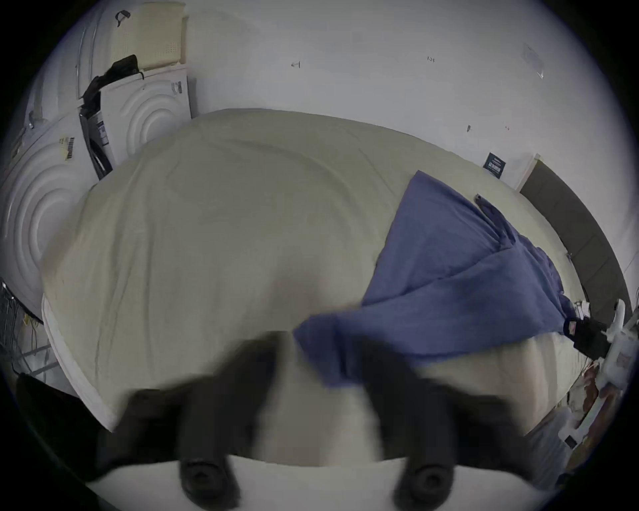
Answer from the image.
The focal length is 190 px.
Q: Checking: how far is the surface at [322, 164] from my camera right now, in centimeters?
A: 33.4 cm
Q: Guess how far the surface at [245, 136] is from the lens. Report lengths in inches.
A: 16.4 in
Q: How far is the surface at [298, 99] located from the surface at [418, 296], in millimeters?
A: 1044 mm
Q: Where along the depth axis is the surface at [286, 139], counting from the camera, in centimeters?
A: 41.8 cm
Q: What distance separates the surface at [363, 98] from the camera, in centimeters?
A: 70.4 cm
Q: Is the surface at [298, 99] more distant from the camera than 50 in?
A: no
